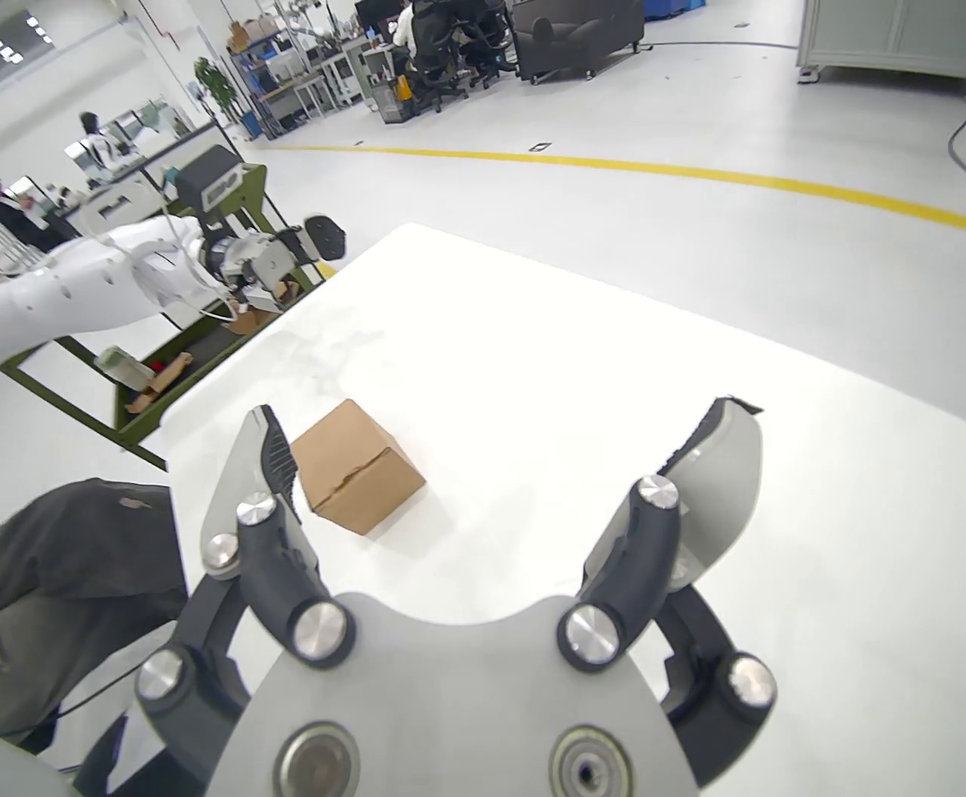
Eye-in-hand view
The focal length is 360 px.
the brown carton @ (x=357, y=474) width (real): 0.09 metres
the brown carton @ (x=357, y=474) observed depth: 0.30 metres
